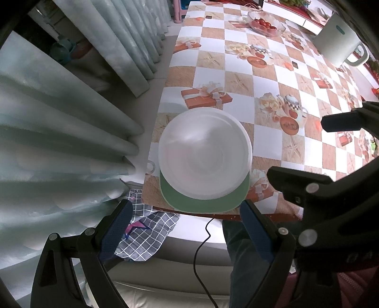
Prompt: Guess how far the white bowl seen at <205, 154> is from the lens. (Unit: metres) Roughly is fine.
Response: The camera is 0.22 metres from the white bowl seen at <205, 154>.

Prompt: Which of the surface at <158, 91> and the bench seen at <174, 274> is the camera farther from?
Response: The surface at <158, 91> lies farther out.

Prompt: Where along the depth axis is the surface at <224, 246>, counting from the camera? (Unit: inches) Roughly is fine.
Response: I'd estimate 27 inches.

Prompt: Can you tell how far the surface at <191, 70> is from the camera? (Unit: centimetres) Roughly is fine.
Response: The depth is 26 centimetres.

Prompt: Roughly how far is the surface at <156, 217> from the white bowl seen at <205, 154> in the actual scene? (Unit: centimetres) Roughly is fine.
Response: ~57 centimetres

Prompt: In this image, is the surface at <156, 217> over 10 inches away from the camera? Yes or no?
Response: Yes.

